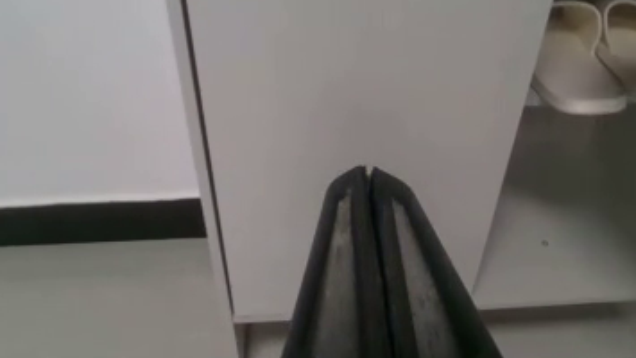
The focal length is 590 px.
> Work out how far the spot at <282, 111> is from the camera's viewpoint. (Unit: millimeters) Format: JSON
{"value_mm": 415}
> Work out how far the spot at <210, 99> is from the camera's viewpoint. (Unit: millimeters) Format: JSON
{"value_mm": 401}
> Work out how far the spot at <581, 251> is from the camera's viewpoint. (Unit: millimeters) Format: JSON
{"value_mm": 651}
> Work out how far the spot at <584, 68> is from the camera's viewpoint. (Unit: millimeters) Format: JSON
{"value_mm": 526}
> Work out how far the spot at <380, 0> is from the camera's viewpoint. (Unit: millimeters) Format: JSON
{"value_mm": 374}
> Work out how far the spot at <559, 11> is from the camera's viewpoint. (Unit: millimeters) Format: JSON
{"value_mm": 560}
